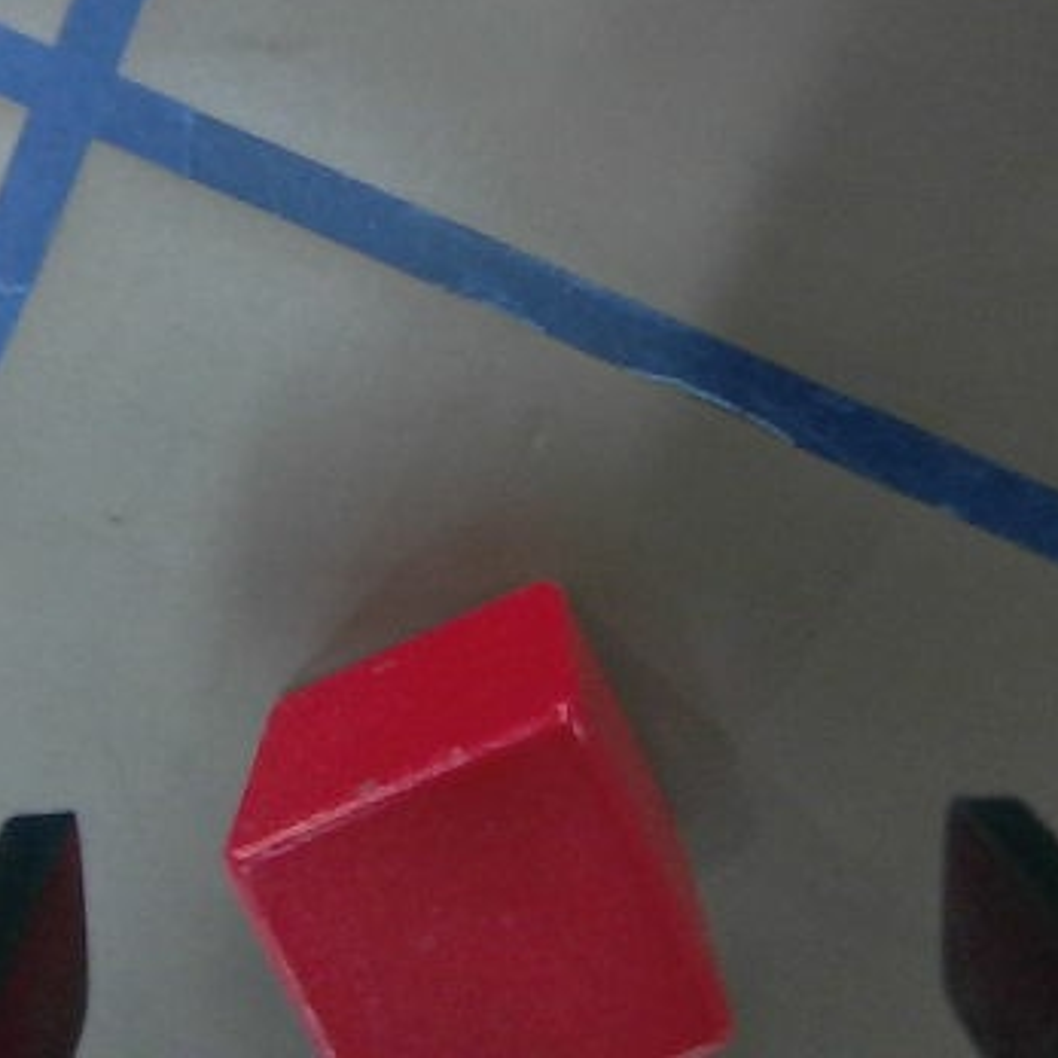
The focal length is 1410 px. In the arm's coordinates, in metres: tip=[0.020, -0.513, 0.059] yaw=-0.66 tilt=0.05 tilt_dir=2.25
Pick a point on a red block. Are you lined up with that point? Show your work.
Red block: pixel (480, 864)
Going straight down, the gripper lands at: (499, 793)
Error right in the image ≈ -0.003 m
Error up in the image ≈ -0.009 m
Image right, in the arm's axes = (cos(yaw), sin(yaw)) = (cos(-0.66), sin(-0.66)) = (0.790, -0.613)
Image up, in the arm's axes = (-sin(yaw), cos(yaw)) = (0.613, 0.790)
Move = error right · image right + error up · image up = -0.003 · (0.790, -0.613) + (-0.009) · (0.613, 0.790) = (-0.008, -0.005) m
Goal = tip + move = (0.020, -0.513) + (-0.008, -0.005) = (0.012, -0.518) m
Distance to move = √((-0.008)² + (-0.005)²) = 0.009 m
Lined up (within 0.02 m)? 0.009 < 0.02, so yes
